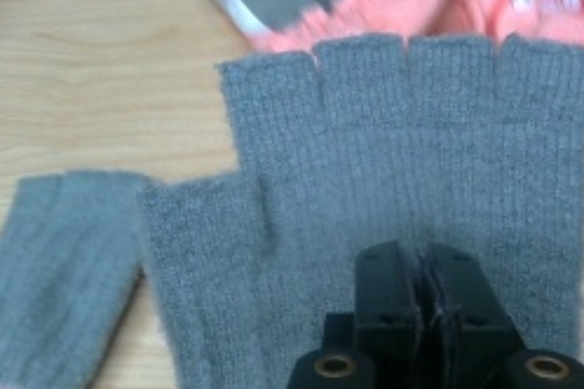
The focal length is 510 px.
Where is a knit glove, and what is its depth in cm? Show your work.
Position in the image: (413, 144)
Edges: (147, 273), (581, 161)
Size in the image = √((581 − 147)² + (273 − 161)²) = 448 px
Actual size ≈ 10.2 cm
Depth = focal length × actual size ÷ size in the image = 510 × 10.2 ÷ 448 = 11.6 cm
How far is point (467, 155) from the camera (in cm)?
11.4
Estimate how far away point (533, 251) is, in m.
0.117
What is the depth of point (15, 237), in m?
0.226
